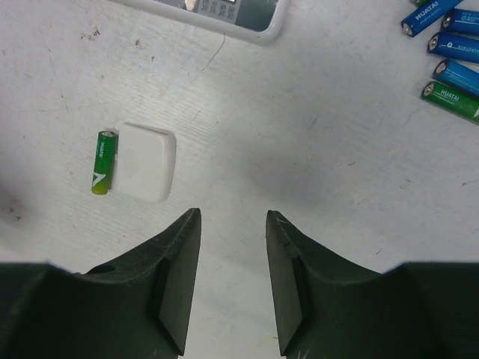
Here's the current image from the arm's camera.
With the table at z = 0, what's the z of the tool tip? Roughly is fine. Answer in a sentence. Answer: The fingertips are 5 cm off the table.
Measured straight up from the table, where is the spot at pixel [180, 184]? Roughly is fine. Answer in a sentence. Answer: Relative to the table, the height of the spot at pixel [180, 184] is 0 cm.
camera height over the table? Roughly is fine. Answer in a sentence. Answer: The camera is 17 cm above the table.
